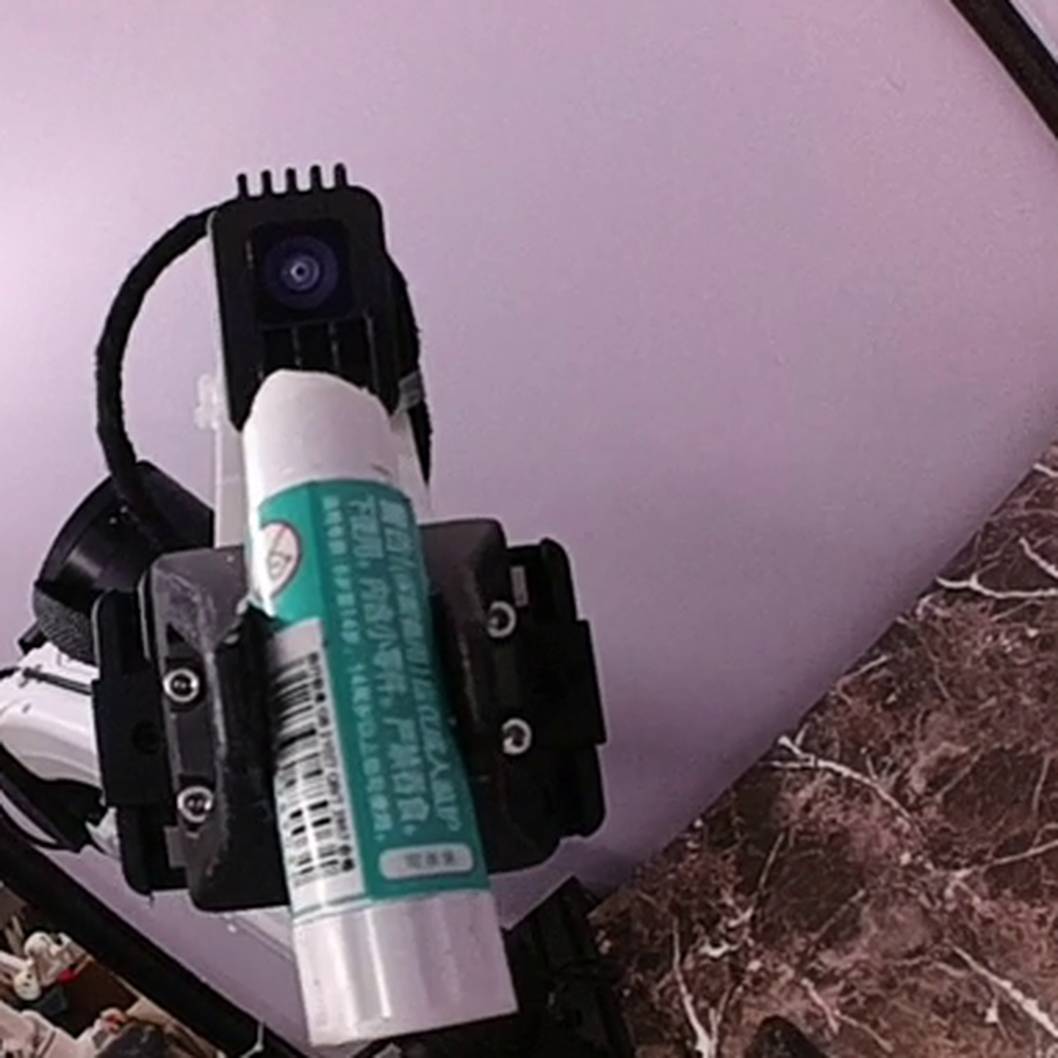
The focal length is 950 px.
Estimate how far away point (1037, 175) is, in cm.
61.6
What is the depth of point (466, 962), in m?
0.10
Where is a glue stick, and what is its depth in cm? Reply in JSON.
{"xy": [389, 890], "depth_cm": 9.7}
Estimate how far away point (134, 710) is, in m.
0.18
